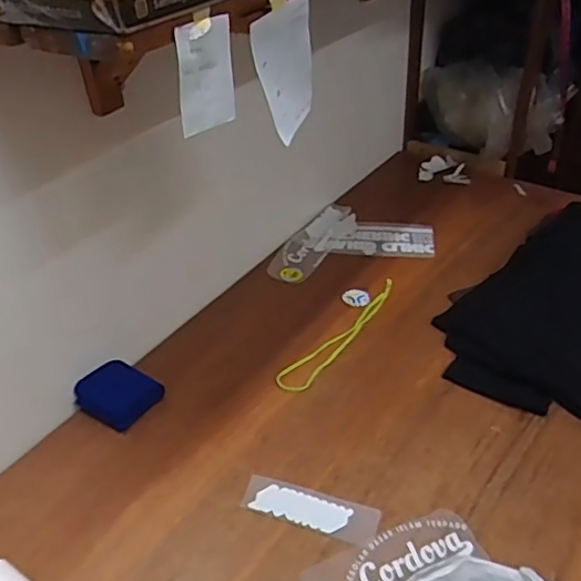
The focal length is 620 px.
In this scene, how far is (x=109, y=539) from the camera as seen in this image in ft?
2.894

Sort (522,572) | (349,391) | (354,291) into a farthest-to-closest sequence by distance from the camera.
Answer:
(354,291)
(349,391)
(522,572)

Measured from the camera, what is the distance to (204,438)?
1.015 meters

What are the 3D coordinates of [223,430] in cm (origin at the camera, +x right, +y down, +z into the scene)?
(-11.1, 23.3, 102.6)

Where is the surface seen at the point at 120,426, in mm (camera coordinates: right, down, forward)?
(-284, 227, 1030)

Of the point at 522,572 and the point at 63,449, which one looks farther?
the point at 63,449

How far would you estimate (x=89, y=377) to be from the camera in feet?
3.547

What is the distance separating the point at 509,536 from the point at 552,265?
64.1 centimetres

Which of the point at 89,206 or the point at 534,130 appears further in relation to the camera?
the point at 534,130

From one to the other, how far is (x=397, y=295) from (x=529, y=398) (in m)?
0.350

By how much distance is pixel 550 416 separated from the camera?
1.011 meters

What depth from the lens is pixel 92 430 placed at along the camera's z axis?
3.409ft

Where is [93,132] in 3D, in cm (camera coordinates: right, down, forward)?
(-30.7, -24.6, 96.2)

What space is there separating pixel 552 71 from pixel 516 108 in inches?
5.74

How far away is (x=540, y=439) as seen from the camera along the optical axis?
98.5 centimetres

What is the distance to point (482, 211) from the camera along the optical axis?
164.8cm

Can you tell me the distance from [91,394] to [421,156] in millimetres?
1164

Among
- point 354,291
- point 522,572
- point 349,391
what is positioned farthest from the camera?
point 354,291

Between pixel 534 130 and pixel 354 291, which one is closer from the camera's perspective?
pixel 354 291

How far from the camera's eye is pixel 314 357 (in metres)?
1.147

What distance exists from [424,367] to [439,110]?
925 mm

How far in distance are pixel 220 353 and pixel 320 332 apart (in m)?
0.201

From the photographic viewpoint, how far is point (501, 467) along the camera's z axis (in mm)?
956
